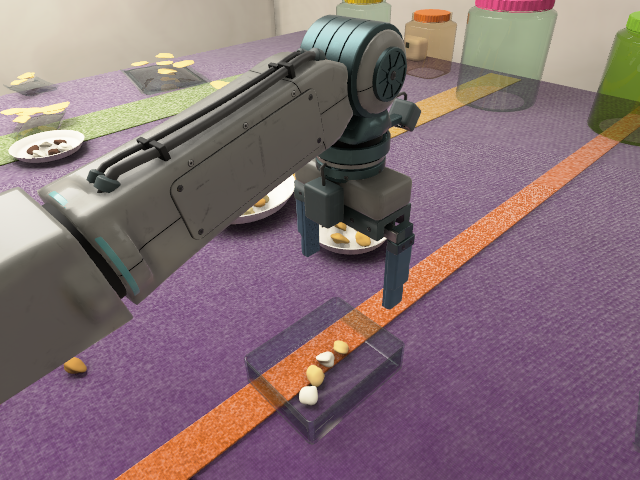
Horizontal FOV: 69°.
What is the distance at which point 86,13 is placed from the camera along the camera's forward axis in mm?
2239

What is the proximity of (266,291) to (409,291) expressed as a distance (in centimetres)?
24.8

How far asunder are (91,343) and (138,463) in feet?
1.242

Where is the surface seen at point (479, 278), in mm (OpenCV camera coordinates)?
(285, 69, 826)

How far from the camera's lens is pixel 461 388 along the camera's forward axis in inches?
25.15

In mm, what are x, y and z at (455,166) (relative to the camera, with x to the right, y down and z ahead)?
(346, -188, 1182)

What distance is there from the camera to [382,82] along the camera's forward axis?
0.345 m

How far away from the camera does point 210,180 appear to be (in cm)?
27.6

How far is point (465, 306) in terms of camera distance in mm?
769

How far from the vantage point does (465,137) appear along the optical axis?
4.356 feet

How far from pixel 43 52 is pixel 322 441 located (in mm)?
2364

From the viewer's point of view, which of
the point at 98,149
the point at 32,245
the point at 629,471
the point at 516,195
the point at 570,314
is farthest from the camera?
the point at 98,149

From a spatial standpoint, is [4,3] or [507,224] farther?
[4,3]

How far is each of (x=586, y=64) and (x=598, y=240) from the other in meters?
1.198

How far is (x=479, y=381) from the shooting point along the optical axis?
0.648 meters

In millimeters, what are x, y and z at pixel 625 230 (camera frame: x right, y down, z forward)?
(620, -19, 937)

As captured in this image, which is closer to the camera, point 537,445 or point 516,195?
point 537,445

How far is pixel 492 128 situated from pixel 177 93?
1097mm

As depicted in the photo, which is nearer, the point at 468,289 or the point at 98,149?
the point at 468,289

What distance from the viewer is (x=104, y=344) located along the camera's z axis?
2.352 ft

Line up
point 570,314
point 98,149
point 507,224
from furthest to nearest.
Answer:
point 98,149
point 507,224
point 570,314

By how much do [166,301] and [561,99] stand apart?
145.3cm

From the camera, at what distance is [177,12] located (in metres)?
2.532
